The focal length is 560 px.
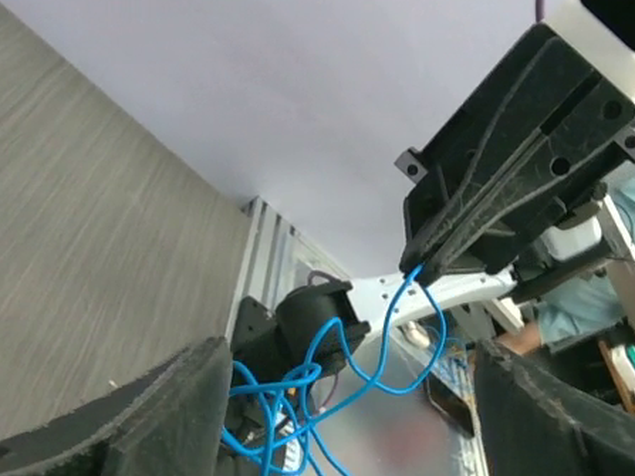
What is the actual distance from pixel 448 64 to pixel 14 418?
2.007 ft

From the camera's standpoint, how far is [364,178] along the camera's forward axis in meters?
0.828

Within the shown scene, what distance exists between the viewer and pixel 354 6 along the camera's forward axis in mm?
685

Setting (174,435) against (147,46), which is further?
(147,46)

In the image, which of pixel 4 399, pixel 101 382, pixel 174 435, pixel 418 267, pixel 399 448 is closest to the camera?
pixel 174 435

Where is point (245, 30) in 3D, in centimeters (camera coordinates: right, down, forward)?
(-8.7, -25.1, 70.5)

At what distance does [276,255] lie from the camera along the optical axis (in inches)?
31.59

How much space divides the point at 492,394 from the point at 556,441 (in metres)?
0.037

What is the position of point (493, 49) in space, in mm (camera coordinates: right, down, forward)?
(225, -240, 709)

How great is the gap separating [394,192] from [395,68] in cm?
18.7

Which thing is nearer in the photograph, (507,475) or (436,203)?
(507,475)

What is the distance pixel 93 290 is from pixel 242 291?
0.676 feet

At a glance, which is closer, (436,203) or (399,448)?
(436,203)

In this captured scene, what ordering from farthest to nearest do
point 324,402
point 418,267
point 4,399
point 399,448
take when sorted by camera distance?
point 399,448
point 324,402
point 4,399
point 418,267

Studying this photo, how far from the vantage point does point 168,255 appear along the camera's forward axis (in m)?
0.629

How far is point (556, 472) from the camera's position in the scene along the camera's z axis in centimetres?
7.8

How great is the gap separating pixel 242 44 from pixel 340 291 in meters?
0.355

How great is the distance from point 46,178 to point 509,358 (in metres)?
0.541

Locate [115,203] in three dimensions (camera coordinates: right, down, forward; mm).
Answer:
(-212, -35, 611)

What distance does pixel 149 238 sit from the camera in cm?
62.2

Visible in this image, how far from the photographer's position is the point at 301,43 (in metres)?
0.713

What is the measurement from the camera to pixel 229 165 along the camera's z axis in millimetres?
818

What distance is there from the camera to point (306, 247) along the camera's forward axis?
2.882ft
